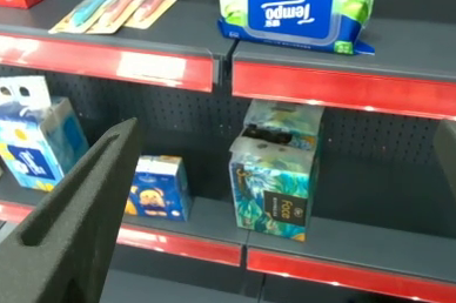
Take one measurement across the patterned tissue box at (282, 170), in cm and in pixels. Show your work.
Real size ≈ 13.5 cm
Opposite edges: (230, 164), (315, 174)
Size in pixels = √((315 - 230)² + (174 - 164)²) = 86 px
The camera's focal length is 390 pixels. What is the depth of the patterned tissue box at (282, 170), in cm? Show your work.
Distance = focal length × real size / size in pixels = 390 × 13.5 / 86 = 61.2 cm
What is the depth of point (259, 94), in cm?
44.6
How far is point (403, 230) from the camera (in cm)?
75.7
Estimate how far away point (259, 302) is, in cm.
101.2
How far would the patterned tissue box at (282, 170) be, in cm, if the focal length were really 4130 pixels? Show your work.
Distance = focal length × real size / size in pixels = 4130 × 13.5 / 86 = 648.3 cm
